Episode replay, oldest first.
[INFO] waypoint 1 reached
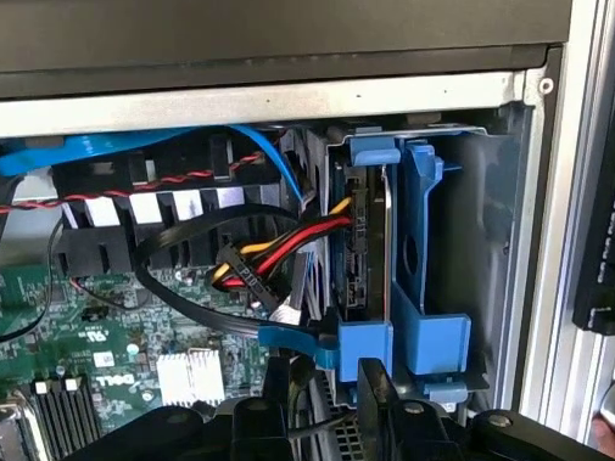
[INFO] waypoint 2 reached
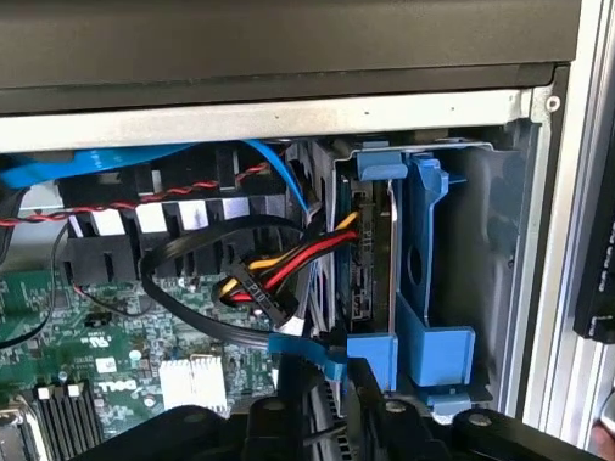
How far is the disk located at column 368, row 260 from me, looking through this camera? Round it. Roughly 18 centimeters
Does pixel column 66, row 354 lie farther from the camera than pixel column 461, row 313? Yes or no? Yes
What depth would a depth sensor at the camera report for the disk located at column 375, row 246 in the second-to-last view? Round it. Roughly 19 centimeters
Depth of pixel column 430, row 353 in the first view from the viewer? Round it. Roughly 20 centimeters
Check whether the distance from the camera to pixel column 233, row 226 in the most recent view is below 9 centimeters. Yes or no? No
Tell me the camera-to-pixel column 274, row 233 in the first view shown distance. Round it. Roughly 25 centimeters
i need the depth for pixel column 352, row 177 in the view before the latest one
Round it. Roughly 18 centimeters
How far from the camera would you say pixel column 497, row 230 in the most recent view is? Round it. Roughly 21 centimeters
